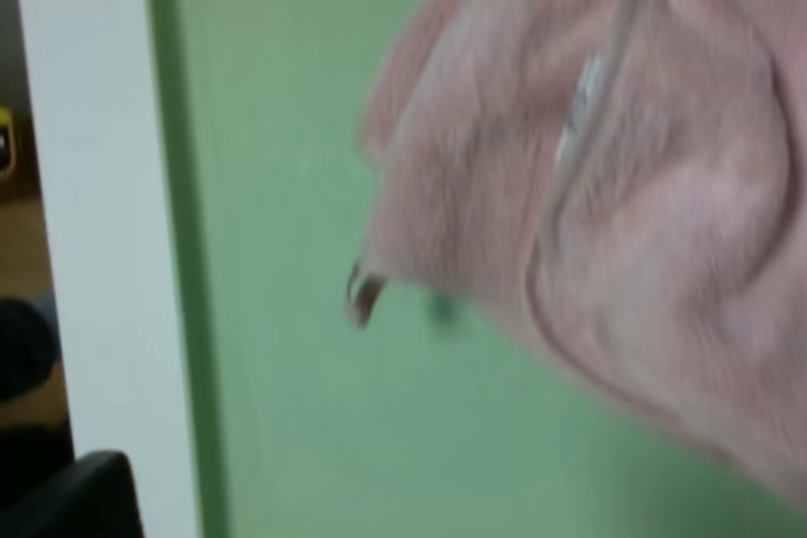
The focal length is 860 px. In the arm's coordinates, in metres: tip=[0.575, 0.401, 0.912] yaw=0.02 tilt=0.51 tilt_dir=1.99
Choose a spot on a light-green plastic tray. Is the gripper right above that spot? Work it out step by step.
Light-green plastic tray: pixel (404, 474)
Spot straight below the gripper: (580, 410)
Offset right in the picture ≈ -0.063 m
Offset up in the picture ≈ -0.023 m
Picture right, in the arm's axes = (cos(yaw), sin(yaw)) = (cos(0.02), sin(0.02)) = (1.000, 0.020)
Picture up, in the arm's axes = (-sin(yaw), cos(yaw)) = (-0.020, 1.000)
Move = offset right × picture right + offset up × picture up = -0.063 × (1.000, 0.020) + (-0.023) × (-0.020, 1.000) = (-0.063, -0.024) m
Target = tip + move = (0.575, 0.401) + (-0.063, -0.024) = (0.512, 0.377) m
Distance to move = √((-0.063)² + (-0.024)²) = 0.067 m
Lined up (within 0.02 m)? 0.067 ≥ 0.02, so no
